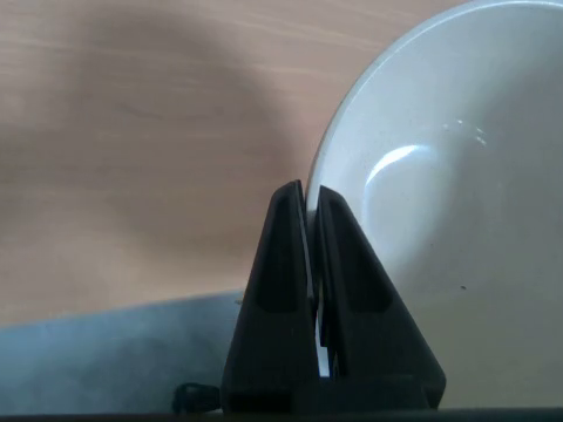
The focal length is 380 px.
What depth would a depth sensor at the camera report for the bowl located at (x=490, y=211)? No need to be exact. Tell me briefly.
Roughly 169 mm.
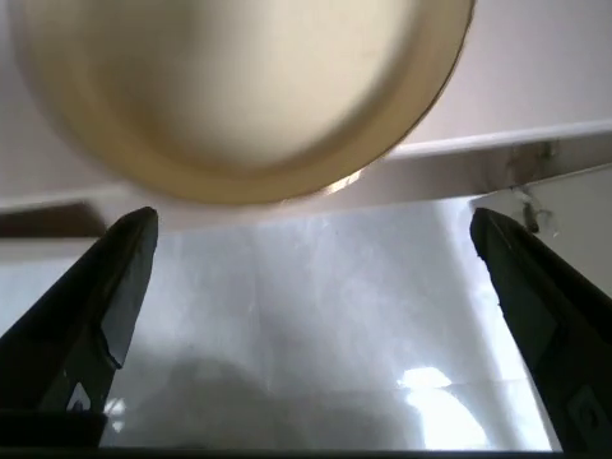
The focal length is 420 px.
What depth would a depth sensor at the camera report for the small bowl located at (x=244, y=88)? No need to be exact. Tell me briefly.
Roughly 151 mm.
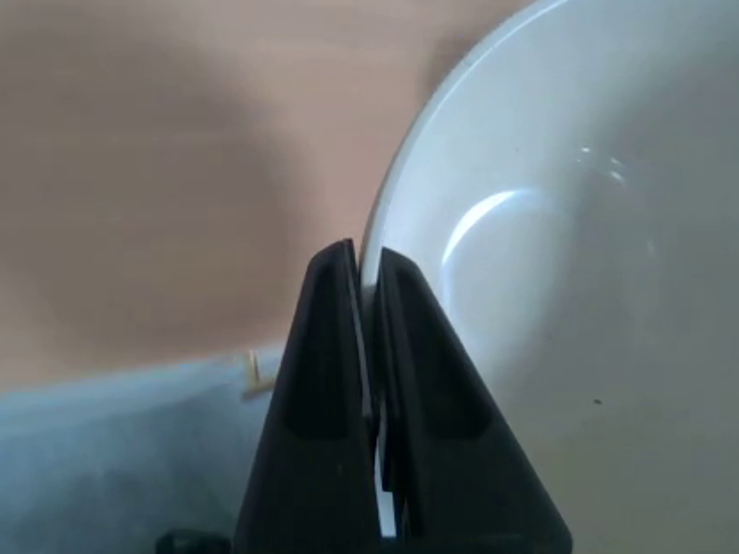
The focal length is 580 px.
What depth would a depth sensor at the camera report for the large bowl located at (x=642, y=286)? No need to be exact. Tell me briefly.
Roughly 177 mm.
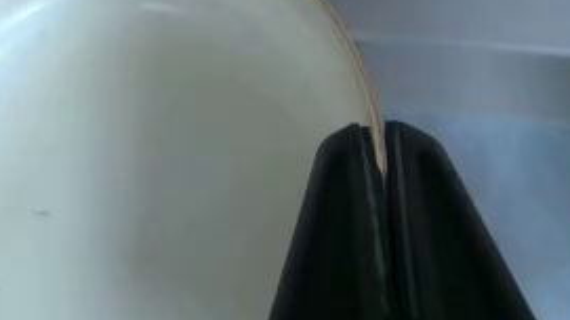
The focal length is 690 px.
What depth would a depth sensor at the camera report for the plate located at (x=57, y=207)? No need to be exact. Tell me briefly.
Roughly 156 mm.
